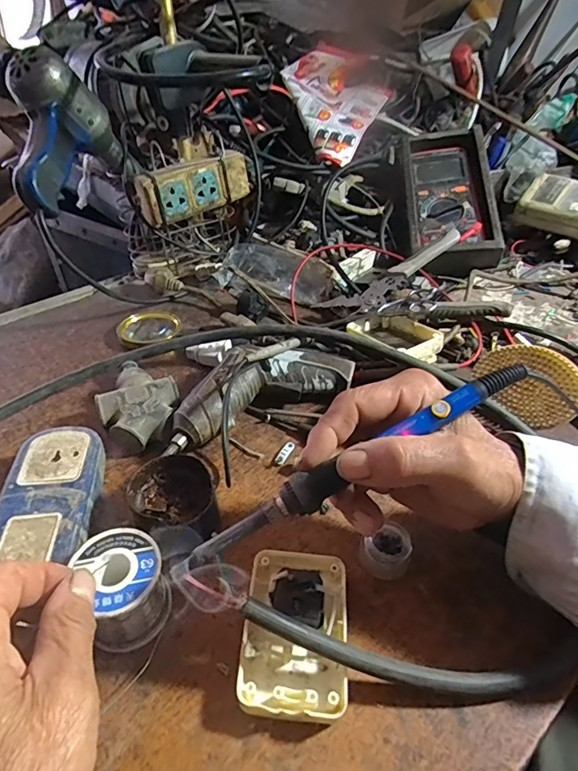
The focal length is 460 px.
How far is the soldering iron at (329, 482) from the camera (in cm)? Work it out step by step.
Edge pixels: (179, 575), (505, 368)
Actual size parallel to the image plane ≈ 20.4 cm
Apparent size = √((505 − 179)² + (575 − 368)²) = 386 px
Distance = focal length × actual size ÷ apparent size = 460 × 20.4 ÷ 386 = 24.3 cm
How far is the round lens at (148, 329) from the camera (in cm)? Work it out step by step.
Edge pixels: (116, 335), (179, 320)
Actual size parallel to the image plane ≈ 7.3 cm
Apparent size = √((179 − 116)² + (335 − 320)²) = 65 px
Distance = focal length × actual size ÷ apparent size = 460 × 7.3 ÷ 65 = 51.7 cm
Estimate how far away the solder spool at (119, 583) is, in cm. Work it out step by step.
Edge pixels: (104, 531), (144, 646)
Actual size parallel to the image plane ≈ 7.3 cm
Apparent size = √((144 − 104)² + (646 − 531)²) = 122 px
Distance = focal length × actual size ÷ apparent size = 460 × 7.3 ÷ 122 = 27.5 cm
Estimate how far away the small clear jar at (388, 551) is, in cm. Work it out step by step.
Edge pixels: (387, 522), (387, 581)
Actual size parallel to the image plane ≈ 4.0 cm
Apparent size = 581 − 522 = 59 px
Distance = focal length × actual size ÷ apparent size = 460 × 4.0 ÷ 59 = 31.2 cm
